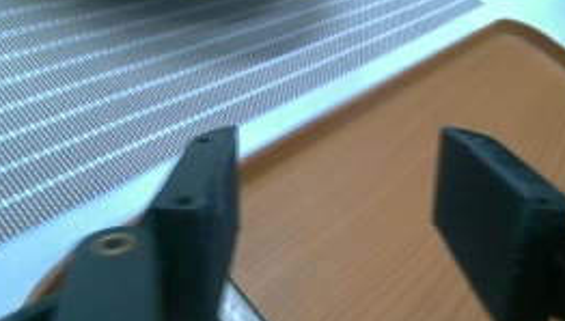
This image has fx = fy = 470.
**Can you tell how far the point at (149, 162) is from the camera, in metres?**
0.181 metres.

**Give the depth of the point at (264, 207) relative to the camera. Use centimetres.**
17.8 centimetres.

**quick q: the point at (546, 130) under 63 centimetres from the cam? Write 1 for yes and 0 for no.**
1

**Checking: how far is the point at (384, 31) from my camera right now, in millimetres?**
301 millimetres.

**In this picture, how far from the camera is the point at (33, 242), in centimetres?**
14.9 centimetres.

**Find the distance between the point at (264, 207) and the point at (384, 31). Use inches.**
6.9 inches.

